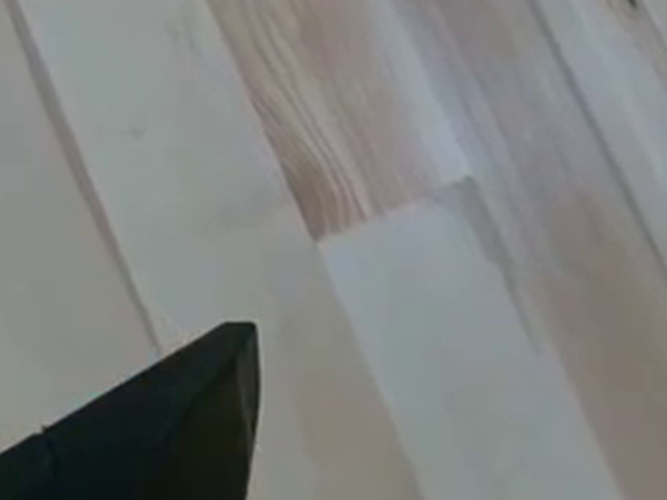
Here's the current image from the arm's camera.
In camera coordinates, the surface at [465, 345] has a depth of 22.3 cm.
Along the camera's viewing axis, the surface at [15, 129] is 23.1 cm out.
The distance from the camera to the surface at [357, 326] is 22.4 cm.
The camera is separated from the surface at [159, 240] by 22.7 cm.
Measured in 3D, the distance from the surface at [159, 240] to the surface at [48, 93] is 4.7 cm.
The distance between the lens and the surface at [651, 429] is 22.0 cm.
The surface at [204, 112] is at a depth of 23.0 cm.
